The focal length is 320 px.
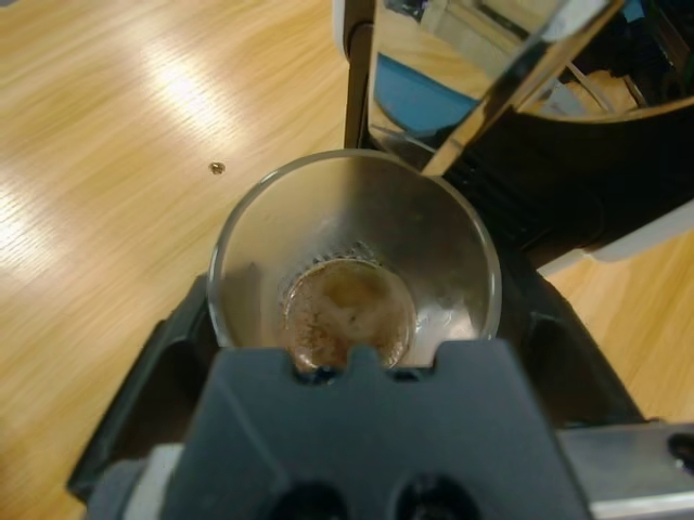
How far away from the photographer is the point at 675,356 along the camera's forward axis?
202 millimetres

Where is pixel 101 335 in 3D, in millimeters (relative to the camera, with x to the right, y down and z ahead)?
(-133, 29, 169)

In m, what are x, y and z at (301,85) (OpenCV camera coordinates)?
(-0.039, -0.145, 0.237)

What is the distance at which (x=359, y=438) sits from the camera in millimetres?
45

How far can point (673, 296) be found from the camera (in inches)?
8.49

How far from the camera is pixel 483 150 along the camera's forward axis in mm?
81

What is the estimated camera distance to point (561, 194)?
0.077m

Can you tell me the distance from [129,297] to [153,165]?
0.284 feet

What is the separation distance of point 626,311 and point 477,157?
198 mm

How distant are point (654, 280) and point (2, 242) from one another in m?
0.410

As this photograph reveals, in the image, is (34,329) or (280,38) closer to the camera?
(34,329)

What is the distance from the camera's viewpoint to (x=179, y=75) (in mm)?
228

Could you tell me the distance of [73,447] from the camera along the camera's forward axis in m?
0.151

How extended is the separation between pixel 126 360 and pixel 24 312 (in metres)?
0.063

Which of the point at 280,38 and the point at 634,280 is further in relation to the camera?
the point at 280,38

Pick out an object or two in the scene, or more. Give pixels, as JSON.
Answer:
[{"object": "chrome spout", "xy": [509, 88]}, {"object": "clear glass", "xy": [355, 254]}]

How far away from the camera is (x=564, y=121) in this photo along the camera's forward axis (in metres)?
0.063

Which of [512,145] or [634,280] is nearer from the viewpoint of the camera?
[512,145]
